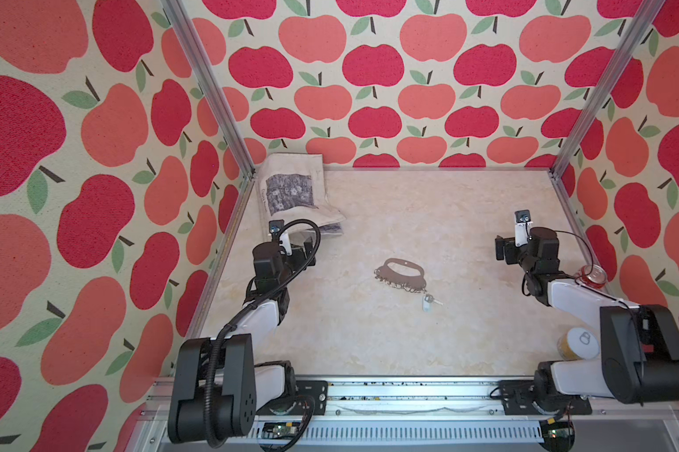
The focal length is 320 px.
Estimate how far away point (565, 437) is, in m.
0.725
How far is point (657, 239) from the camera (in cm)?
80.2
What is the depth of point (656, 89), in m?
0.851
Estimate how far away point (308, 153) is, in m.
1.215
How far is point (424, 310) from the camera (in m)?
0.884
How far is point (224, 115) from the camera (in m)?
1.075
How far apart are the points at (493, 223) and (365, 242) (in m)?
0.433
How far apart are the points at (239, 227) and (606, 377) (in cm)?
102.0
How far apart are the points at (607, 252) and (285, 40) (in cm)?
113.9
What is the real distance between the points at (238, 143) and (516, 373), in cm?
112.4
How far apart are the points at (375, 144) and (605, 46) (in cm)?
76.0
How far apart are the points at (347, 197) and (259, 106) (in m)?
0.428
